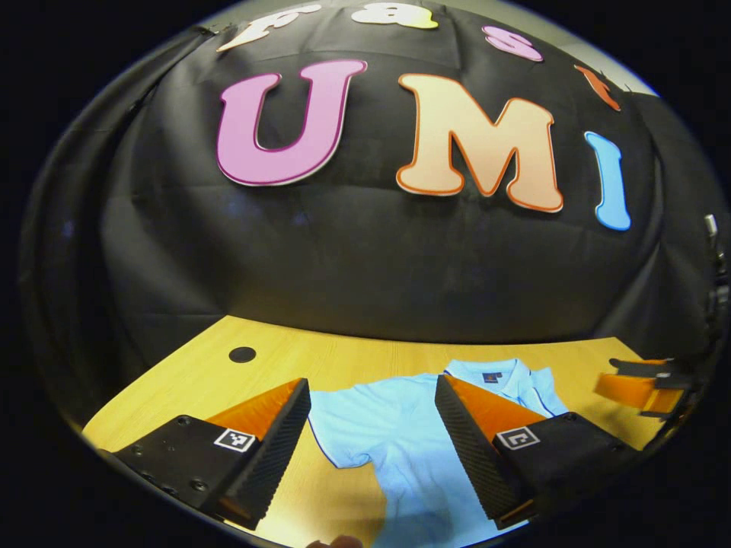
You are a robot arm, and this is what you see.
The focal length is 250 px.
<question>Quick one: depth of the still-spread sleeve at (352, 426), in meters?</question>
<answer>Around 0.251 meters.</answer>
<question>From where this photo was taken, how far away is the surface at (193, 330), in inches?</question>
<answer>Around 20.0 inches.</answer>
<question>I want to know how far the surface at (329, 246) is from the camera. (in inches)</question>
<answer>Around 16.7 inches.</answer>
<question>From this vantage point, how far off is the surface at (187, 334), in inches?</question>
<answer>Around 19.7 inches.</answer>
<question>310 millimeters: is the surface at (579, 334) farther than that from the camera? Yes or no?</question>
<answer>Yes.</answer>
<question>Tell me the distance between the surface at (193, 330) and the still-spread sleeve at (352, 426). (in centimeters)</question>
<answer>Around 50.9 centimeters.</answer>
